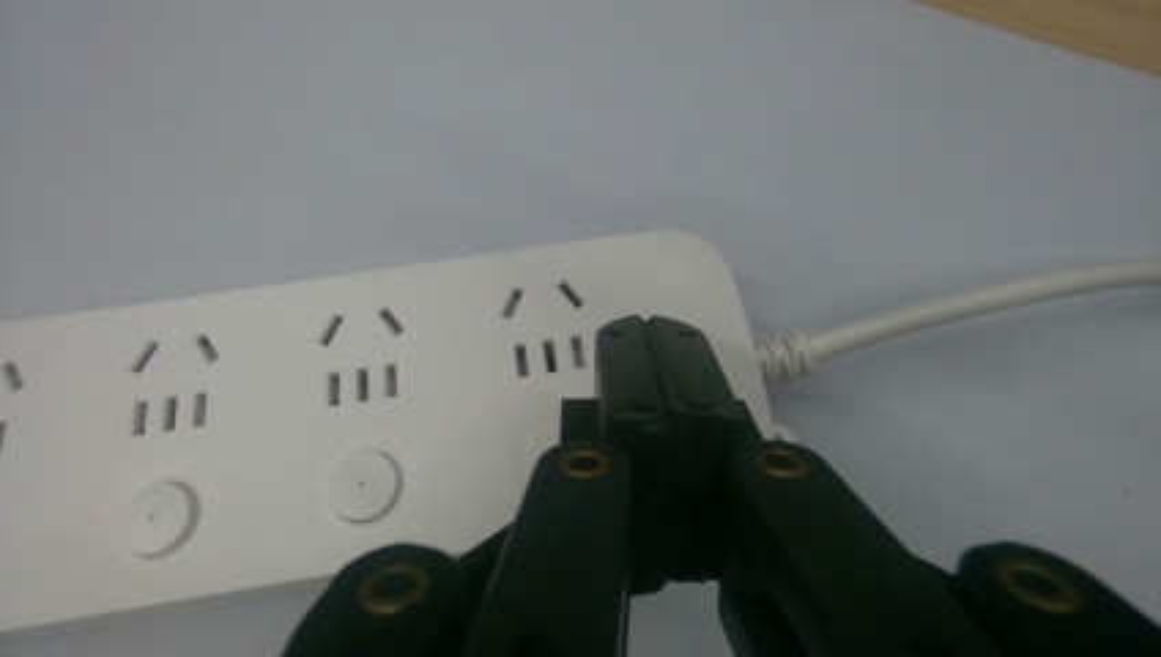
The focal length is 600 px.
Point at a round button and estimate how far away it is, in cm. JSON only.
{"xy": [365, 480], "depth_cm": 12.4}
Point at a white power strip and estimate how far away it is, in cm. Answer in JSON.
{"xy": [256, 431], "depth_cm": 12.8}
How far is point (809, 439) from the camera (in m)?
0.159
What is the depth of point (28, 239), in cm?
18.0
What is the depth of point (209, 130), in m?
0.196
